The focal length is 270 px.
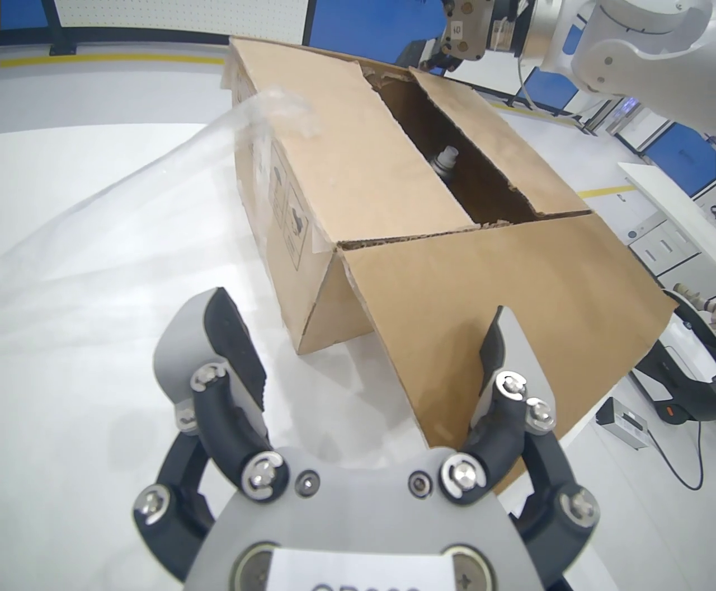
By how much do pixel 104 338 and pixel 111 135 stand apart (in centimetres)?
28.2

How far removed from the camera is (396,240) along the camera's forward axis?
14.0cm

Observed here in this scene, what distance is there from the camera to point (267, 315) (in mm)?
271

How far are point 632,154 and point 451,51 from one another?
21.937ft

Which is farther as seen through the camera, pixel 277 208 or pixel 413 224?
pixel 277 208

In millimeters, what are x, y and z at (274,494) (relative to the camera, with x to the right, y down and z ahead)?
(-19, 42, 54)

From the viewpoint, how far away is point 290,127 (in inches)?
6.34

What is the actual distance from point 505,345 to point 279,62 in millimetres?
258

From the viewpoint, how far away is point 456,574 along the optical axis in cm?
4.6

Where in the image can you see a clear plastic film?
(168, 184)

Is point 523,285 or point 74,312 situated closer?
point 523,285

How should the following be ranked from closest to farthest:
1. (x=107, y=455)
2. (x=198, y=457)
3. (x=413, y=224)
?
(x=198, y=457), (x=413, y=224), (x=107, y=455)

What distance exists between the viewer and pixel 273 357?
25.3cm

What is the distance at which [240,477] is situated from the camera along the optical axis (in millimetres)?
61

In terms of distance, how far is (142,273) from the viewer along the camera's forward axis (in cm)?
25.1

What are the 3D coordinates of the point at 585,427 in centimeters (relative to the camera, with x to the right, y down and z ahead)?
(94.7, 56.8, 108.9)

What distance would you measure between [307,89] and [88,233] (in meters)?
0.260

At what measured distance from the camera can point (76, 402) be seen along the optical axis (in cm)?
18.7
